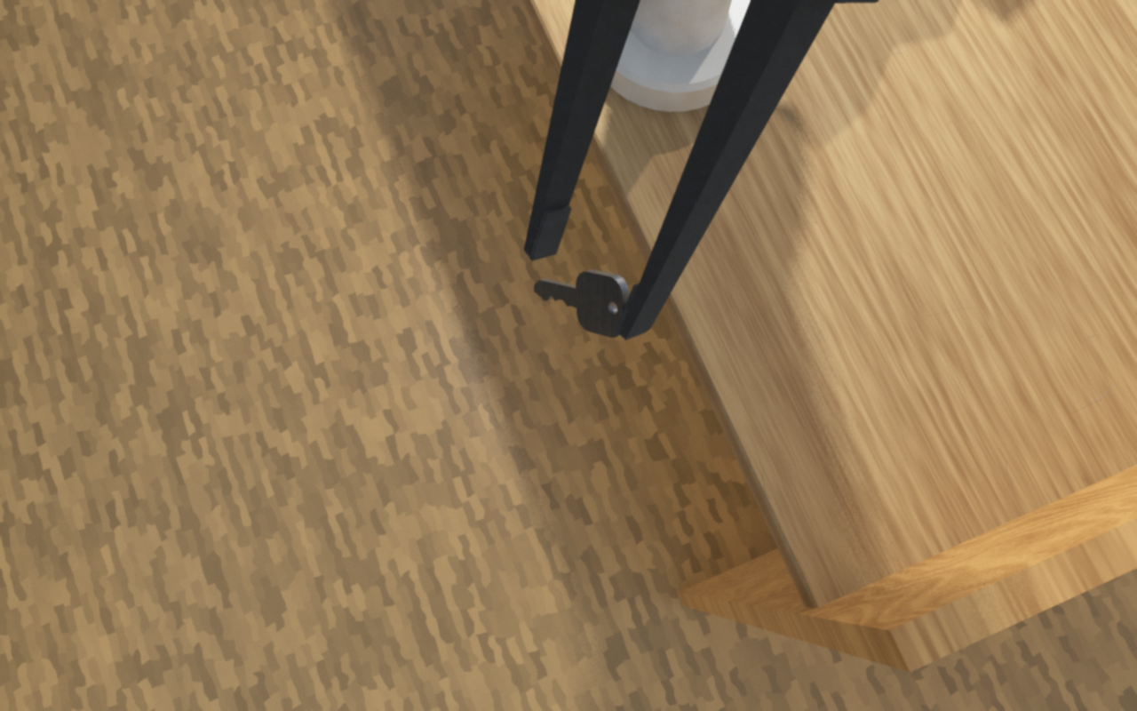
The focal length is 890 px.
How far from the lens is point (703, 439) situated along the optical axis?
130.6 centimetres

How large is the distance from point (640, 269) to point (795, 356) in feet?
2.524

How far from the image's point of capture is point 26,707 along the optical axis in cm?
122.3

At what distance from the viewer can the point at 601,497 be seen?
1.287 metres

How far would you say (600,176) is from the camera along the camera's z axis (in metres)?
1.407

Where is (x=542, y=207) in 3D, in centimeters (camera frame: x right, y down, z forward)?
(-0.9, -5.0, 30.0)

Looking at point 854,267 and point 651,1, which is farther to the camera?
point 854,267

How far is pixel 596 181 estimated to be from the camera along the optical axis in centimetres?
140.5

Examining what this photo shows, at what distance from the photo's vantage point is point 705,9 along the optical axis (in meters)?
0.582

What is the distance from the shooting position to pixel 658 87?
0.627 m

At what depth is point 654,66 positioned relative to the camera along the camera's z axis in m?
0.629

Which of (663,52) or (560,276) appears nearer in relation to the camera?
(663,52)

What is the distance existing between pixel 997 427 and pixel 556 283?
0.418 m

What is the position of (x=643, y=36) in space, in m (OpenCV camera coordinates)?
(0.053, -0.224, 0.624)

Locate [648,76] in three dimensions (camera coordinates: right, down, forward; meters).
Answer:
(0.056, -0.196, 0.627)

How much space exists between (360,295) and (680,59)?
0.843 metres

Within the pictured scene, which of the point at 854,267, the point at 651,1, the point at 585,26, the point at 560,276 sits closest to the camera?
the point at 585,26

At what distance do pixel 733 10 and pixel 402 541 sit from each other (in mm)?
892

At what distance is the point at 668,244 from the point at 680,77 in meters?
0.399

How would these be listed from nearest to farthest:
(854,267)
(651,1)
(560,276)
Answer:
(651,1) < (854,267) < (560,276)

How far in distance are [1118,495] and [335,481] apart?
1.029 meters

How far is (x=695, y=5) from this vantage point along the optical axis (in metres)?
0.575

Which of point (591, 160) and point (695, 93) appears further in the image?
point (591, 160)
